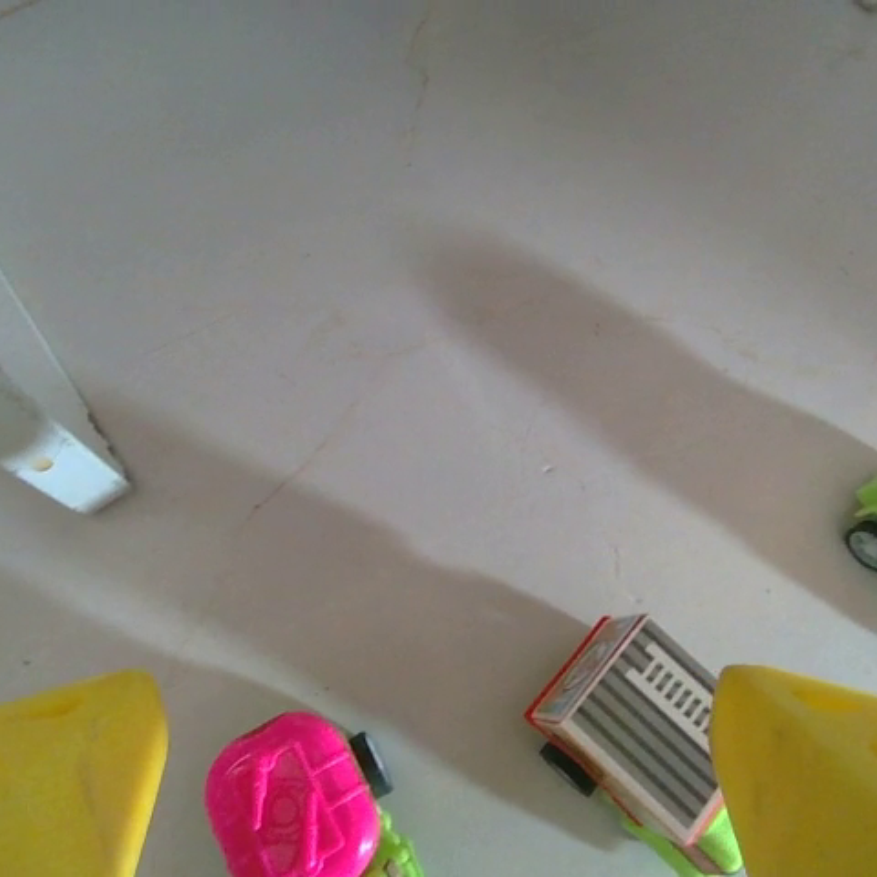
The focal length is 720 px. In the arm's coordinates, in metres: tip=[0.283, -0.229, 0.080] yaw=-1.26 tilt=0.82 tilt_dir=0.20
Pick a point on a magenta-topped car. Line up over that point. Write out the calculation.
Magenta-topped car: at (293, 801)
Spot straight below the gripper: (404, 708)
Error right in the image ~ -0.020 m
Error up in the image ~ -0.014 m
Image right, in the arm's axes = (cos(yaw), sin(yaw)) = (cos(-1.26), sin(-1.26)) = (0.306, -0.952)
Image up, in the arm's axes = (-sin(yaw), cos(yaw)) = (0.952, 0.306)
Move = error right * image right + error up * image up = -0.020 * (0.306, -0.952) + (-0.014) * (0.952, 0.306) = (-0.019, 0.015) m
Goal = tip + move = (0.283, -0.229) + (-0.019, 0.015) = (0.264, -0.214) m
Distance to move = sqrt((-0.019)**2 + 0.015**2) = 0.024 m
Lined up to begin with (within 0.02 m)? 0.024 >= 0.02, so no
